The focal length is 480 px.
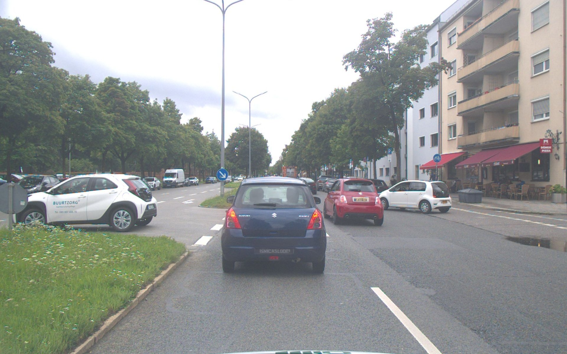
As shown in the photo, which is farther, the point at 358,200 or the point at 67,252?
the point at 358,200

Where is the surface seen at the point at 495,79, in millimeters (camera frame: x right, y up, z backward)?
(15798, 6884, -36422)

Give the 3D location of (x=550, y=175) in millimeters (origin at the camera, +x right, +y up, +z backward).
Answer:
(15592, -89, -28340)

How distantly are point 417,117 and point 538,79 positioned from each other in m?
23.3

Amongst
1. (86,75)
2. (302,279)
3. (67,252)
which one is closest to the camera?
(302,279)

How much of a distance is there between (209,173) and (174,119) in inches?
2121

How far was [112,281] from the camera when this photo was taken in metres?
5.51

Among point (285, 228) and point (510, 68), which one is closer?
point (285, 228)

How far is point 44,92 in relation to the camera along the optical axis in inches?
1150

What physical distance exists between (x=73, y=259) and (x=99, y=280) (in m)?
1.48

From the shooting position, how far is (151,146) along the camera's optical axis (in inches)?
2135

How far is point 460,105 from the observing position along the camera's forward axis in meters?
40.2

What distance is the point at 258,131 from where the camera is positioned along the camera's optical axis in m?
75.8

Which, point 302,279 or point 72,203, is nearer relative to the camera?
point 302,279

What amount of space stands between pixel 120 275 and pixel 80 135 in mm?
35382

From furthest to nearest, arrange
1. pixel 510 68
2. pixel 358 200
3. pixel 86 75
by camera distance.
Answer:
pixel 86 75 → pixel 510 68 → pixel 358 200

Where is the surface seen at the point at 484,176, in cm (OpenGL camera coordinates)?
(1532, -15, -3724)

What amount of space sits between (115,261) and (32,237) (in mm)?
3004

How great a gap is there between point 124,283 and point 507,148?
103 ft

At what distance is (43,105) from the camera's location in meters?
29.7

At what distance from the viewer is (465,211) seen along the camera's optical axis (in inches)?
891

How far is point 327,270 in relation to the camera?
24.2 feet

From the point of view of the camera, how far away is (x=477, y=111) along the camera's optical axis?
124 feet
